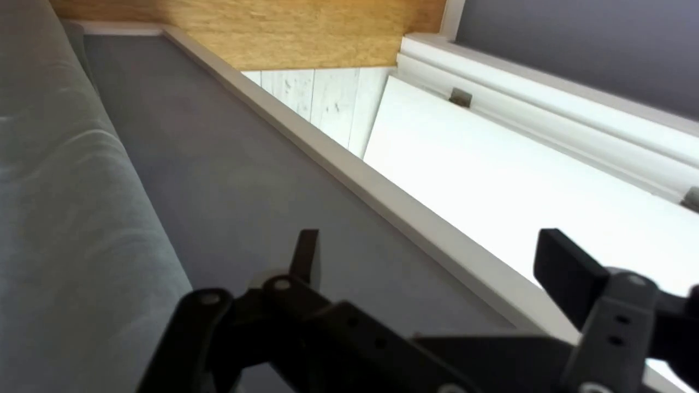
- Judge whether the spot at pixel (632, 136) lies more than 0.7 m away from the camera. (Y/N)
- Y
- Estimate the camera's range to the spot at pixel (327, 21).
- I'd say 152.1 cm.
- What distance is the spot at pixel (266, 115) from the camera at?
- 61.3 cm, roughly.
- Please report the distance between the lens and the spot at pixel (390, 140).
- Approximately 186.3 cm.
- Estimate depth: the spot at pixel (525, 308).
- About 31.4 cm from the camera.
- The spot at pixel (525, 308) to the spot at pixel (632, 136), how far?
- It comes to 109.8 cm.
